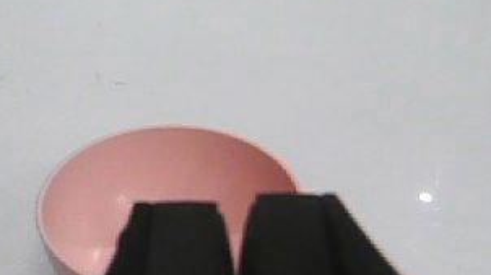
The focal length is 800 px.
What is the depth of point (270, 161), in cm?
43.6
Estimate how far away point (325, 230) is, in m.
0.101
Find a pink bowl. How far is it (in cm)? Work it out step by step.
Pixel: (147, 163)
Opposite edges: (41, 232), (285, 166)
Size in pixels = sqrt((285 - 41)**2 + (232 - 166)**2) = 253 px
Physical size ~ 13.1 cm
Distance = focal length * physical size / size in pixels = 800 * 13.1 / 253 = 41.4 cm
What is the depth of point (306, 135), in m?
0.563
